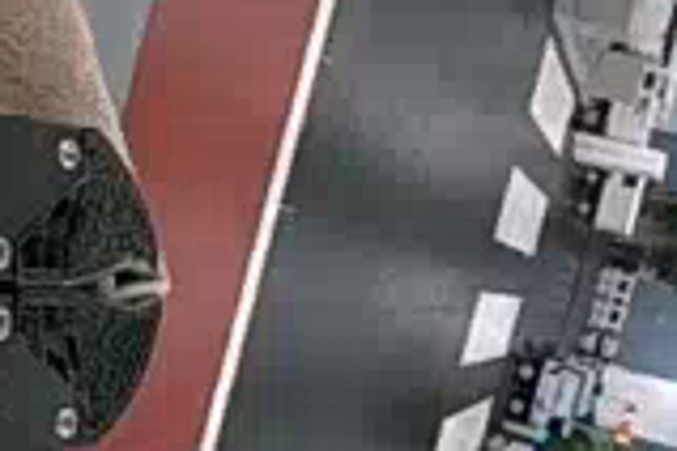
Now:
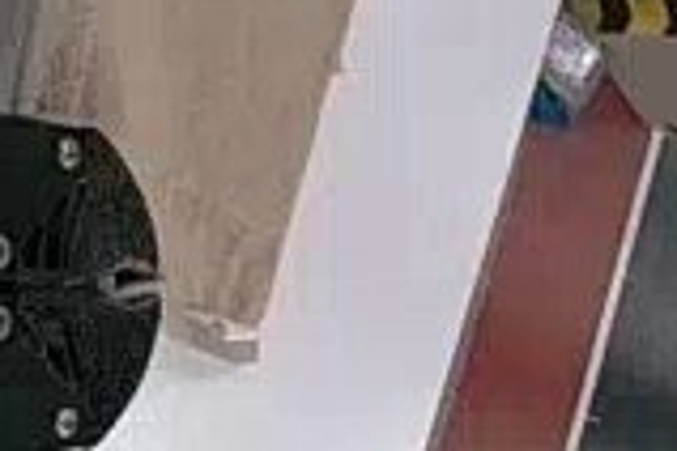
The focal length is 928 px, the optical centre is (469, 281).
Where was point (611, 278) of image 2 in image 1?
[304, 59]
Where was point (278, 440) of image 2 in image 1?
out of view
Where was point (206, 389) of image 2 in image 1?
out of view
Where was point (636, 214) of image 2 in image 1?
out of view
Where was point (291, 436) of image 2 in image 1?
out of view
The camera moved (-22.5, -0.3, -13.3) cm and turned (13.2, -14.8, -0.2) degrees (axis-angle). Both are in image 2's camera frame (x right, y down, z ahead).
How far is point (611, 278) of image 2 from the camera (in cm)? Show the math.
In image 1: (304, 59)
Lens distortion: small
With the camera's turn undone = (304, 59) rotated by (-13.2, 14.8, 0.2) degrees = (548, 279)
Shift in x = 548 - 611 = -63 px
Pixels from centre = 548 - 469 = 79 px
Depth = (focal length * move right - pixels from centre * move ahead) / shift = (928 * (-22.5) - 79 * (-13.3)) / (-63) = (-20880 - (-1050.7)) / (-63) = -19829.3 / (-63) = 314.8 cm
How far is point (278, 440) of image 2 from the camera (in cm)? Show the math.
In image 1: out of view, so can't triangulate
Estimated depth: about 51.2 cm
